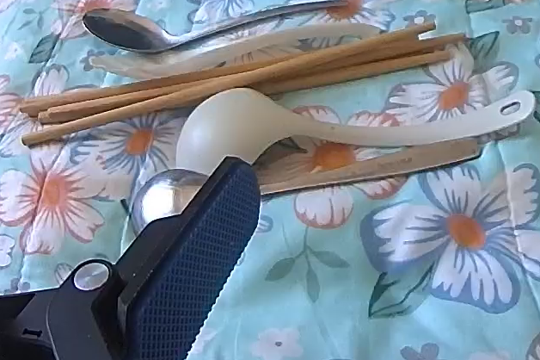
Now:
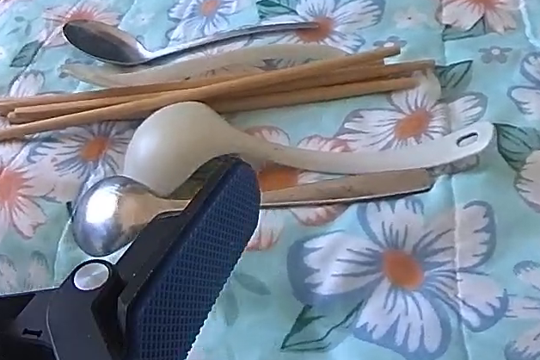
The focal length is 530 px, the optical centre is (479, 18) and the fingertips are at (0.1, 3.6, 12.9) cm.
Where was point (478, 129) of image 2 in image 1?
[519, 98]
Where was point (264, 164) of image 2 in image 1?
[319, 144]
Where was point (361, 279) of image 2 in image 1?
[431, 244]
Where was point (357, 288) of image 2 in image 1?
[428, 253]
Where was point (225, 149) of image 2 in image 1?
[280, 133]
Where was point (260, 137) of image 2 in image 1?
[309, 117]
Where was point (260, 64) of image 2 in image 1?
[296, 44]
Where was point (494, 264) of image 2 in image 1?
out of view
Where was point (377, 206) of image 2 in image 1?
[436, 175]
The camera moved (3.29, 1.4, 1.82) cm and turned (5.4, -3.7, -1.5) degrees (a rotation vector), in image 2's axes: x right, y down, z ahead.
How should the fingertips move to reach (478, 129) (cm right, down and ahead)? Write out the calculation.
Same point in image 1: (519, 98)
Lens distortion: small
Without the rotation = (519, 98) rotated by (-5.4, 3.7, 1.5) degrees = (552, 152)
Parallax in x = 552 − 478 = 74 px
Pixels from centre = 552 − 479 = 73 px
Depth = (focal length × move right − pixels from centre × move ahead) ÷ parallax = (530 × 3.29 − 73 × 1.82) ÷ 74 = (1743.7 − 132.86) ÷ 74 = 1610.84 ÷ 74 = 21.8 cm
Right of the camera = (x − centre x) × depth ÷ focal length = (478 − 479) × 21.8 ÷ 530 = 0.0 cm
Down from the camera = (y − centre y) × depth ÷ focal length = (129 − 18) × 21.8 ÷ 530 = 4.6 cm
From the fingertips = (right, down, depth) − fingertips = (0.0, 4.6, 21.8) − (0.1, 3.6, 12.9) = (-0.1, 1.0, 8.9) cm
If I closed now, would that point be between the fingertips? no
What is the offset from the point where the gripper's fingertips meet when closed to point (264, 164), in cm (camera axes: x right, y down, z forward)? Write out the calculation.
Same point in image 1: (319, 144)
Lens distortion: too large to triangulate
Estimated depth ≈ 21.2 cm
Right of the camera ≈ -9.4 cm
Down from the camera ≈ 6.4 cm
From the fingertips = (right, down, depth) − fingertips = (-9.4, 6.4, 21.2) − (0.1, 3.6, 12.9) = (-9.5, 2.8, 8.3) cm
If I closed now, would that point be between the fingertips? no
